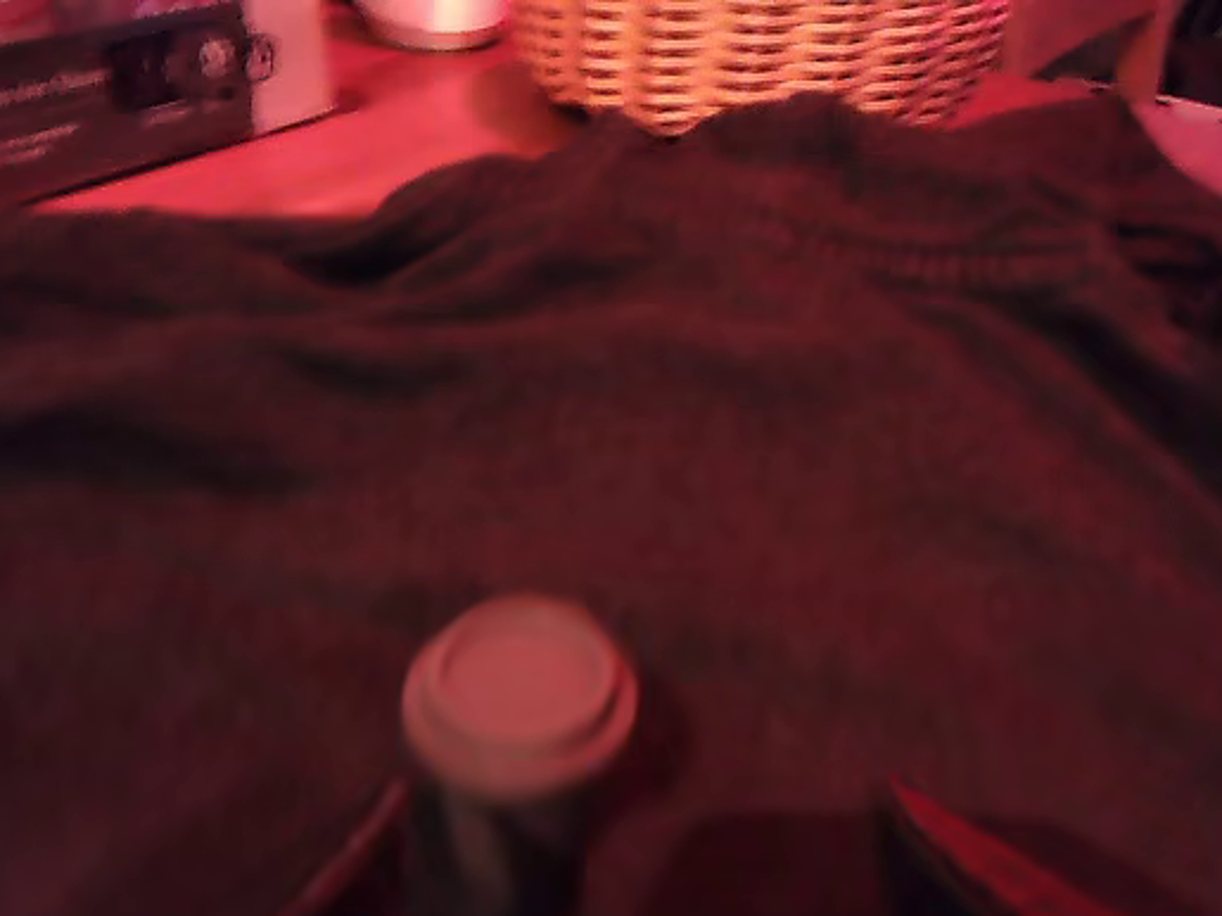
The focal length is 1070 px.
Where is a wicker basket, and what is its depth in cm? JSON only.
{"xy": [667, 60], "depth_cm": 44.4}
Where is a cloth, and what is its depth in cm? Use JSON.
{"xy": [931, 444], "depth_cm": 25.4}
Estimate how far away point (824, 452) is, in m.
0.256
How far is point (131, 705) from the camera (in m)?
0.201
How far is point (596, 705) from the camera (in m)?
0.158
